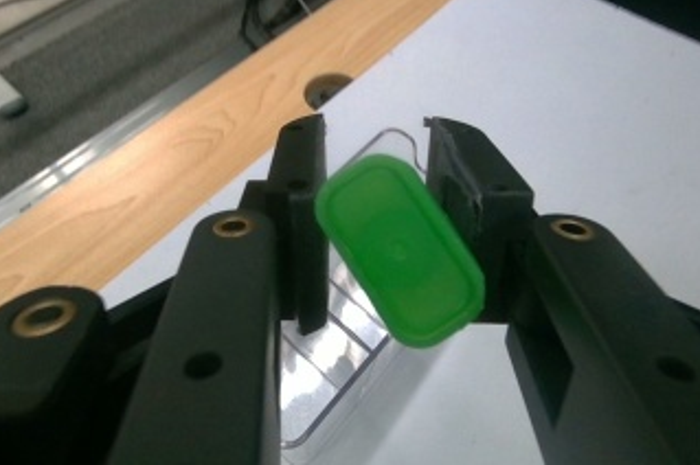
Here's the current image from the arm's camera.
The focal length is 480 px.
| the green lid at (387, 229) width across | 0.02 m |
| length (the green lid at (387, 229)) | 0.03 m |
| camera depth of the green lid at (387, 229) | 0.08 m |
